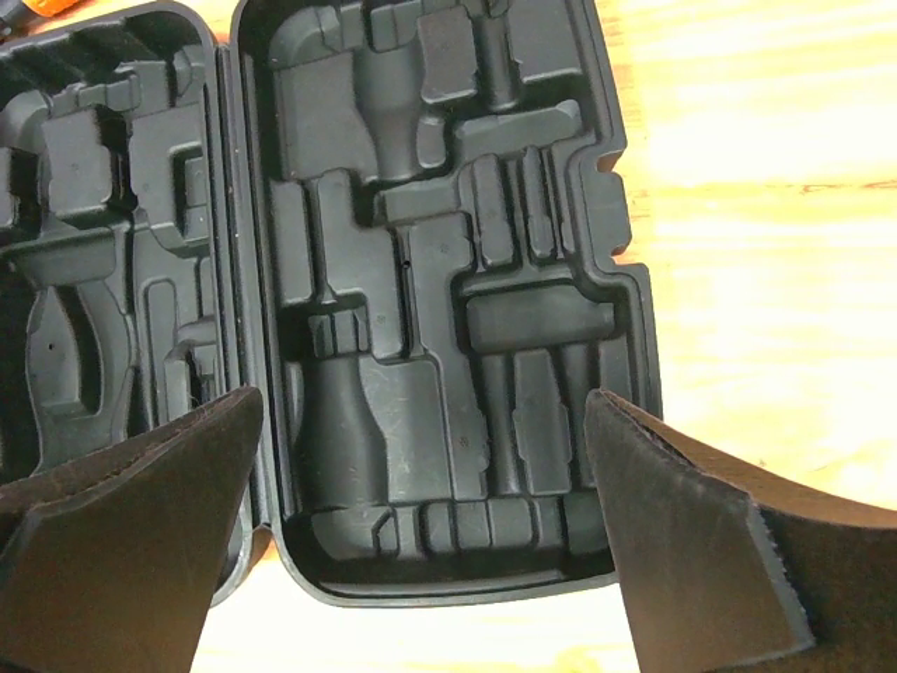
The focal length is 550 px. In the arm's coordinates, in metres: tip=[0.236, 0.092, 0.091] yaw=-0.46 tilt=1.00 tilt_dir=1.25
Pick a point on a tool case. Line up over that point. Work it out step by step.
Tool case: at (351, 211)
Where the gripper would land: (454, 402)
Error right in the picture ≈ -0.041 m
Error up in the picture ≈ 0.074 m
Picture right, in the arm's axes = (cos(yaw), sin(yaw)) = (cos(-0.46), sin(-0.46)) = (0.896, -0.444)
Picture up, in the arm's axes = (-sin(yaw), cos(yaw)) = (0.444, 0.896)
Move = error right × picture right + error up × picture up = -0.041 × (0.896, -0.444) + 0.074 × (0.444, 0.896) = (-0.004, 0.085) m
New position = tip + move = (0.236, 0.092) + (-0.004, 0.085) = (0.232, 0.177) m
Length of the move = √((-0.004)² + 0.085²) = 0.085 m
Lined up before moving (within 0.02 m)? 0.085 ≥ 0.02, so no
